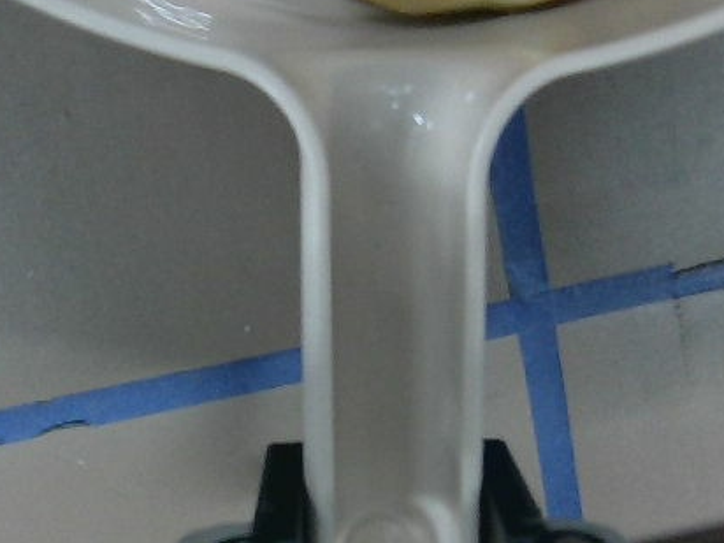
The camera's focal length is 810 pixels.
Estimate the distance between the camera and pixel (554,229).
21.1 cm
which is nearer, pixel (557,503) or pixel (301,0)
pixel (301,0)
Which object has the greater depth, pixel (538,69) or pixel (635,299)?
pixel (635,299)
How far off is pixel (392,320) from whoever took this picture?
15.5 cm
If I drew a straight line from pixel (301,0) to pixel (635,299), how long would it be?
11.3 cm
Report the depth value at pixel (9,361).
20.1 cm
